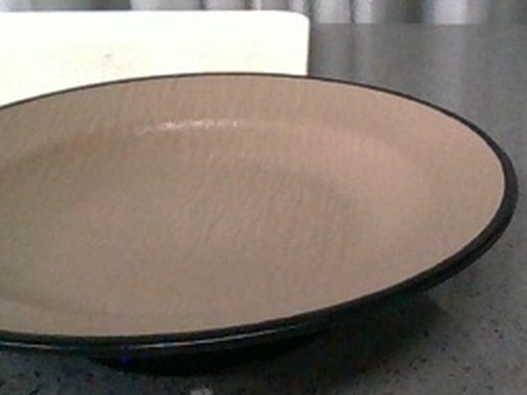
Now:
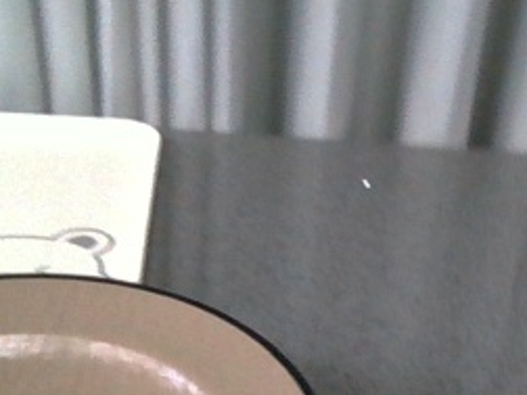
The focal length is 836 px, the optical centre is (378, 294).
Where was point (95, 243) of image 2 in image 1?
hidden
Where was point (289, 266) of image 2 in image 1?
[442, 105]
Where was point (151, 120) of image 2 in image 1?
[300, 12]
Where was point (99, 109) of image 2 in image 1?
[248, 7]
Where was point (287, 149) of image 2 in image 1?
[429, 31]
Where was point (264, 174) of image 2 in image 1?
[409, 47]
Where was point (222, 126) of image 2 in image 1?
[364, 14]
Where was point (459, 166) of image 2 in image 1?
out of view
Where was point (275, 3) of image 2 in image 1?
out of view
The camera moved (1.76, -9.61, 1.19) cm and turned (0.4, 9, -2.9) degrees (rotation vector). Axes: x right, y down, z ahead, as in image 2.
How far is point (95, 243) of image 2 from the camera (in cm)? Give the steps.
In image 1: hidden, so can't triangulate
Depth ~ 48.8 cm
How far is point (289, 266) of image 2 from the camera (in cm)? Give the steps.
In image 1: (442, 105)
Lens distortion: small
With the camera's turn undone = (442, 105) rotated by (-0.4, -9, 2.9) degrees = (320, 111)
Shift in y = 111 - 266 = -155 px
Pixels from centre = 111 - 294 = -183 px
Depth = (focal length * move down - pixels from centre * move ahead) / shift = (836 * (-9.61) - (-183) * 1.19) / (-155) = (-8033.96 - (-217.77)) / (-155) = -7816.19 / (-155) = 50.4 cm
